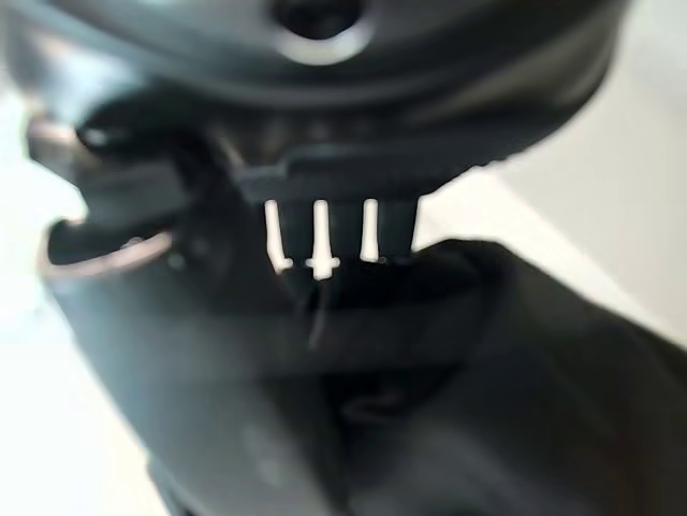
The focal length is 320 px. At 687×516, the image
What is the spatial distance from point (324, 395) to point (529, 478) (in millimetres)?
53

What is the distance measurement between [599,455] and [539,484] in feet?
0.096

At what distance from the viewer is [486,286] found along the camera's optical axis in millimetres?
93

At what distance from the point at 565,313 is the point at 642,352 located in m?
0.033

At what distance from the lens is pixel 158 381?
61mm

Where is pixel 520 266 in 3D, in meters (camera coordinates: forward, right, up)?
(0.100, 0.055, 0.001)

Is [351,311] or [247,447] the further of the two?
[351,311]

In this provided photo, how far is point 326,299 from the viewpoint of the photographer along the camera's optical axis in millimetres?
93

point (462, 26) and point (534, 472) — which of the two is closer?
point (462, 26)

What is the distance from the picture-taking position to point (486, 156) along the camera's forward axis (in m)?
0.068

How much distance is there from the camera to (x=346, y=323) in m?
0.092

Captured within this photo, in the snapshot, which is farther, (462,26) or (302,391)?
(302,391)

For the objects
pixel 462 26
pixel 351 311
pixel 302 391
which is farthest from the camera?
pixel 351 311

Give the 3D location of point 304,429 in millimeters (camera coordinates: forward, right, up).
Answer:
(67, -8, -33)

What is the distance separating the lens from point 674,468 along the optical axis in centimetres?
9.3

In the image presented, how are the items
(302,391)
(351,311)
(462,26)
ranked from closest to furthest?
(462,26), (302,391), (351,311)

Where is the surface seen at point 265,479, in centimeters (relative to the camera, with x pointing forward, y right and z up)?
(7.0, -1.7, -4.5)

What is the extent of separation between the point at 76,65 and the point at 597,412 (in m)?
0.142

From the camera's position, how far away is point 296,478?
70 mm

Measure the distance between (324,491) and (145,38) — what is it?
0.288 ft

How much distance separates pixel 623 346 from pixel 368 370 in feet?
0.316

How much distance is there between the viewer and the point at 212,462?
6.9cm

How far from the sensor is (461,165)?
0.069m
